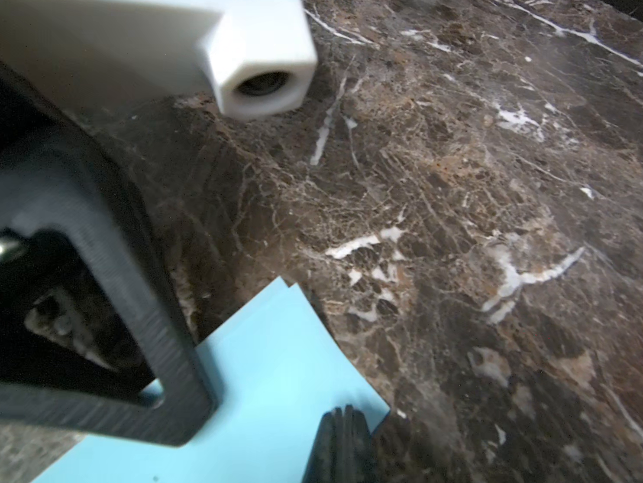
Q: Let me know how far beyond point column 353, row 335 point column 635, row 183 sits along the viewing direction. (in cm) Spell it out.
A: five centimetres
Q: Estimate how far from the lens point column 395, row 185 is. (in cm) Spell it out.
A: sixteen centimetres
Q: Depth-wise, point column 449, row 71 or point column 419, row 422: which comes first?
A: point column 419, row 422
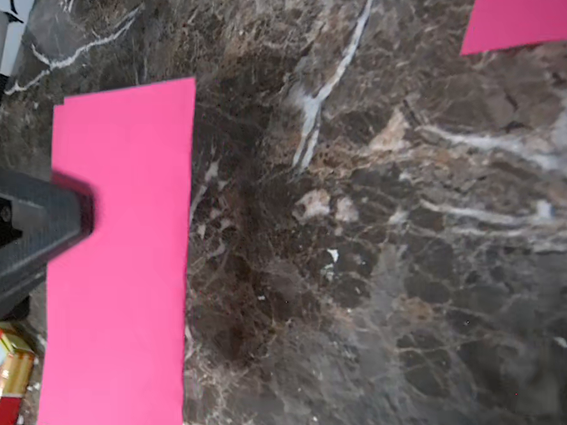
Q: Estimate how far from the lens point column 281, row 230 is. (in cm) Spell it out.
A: nineteen centimetres
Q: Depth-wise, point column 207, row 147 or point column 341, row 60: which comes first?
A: point column 341, row 60
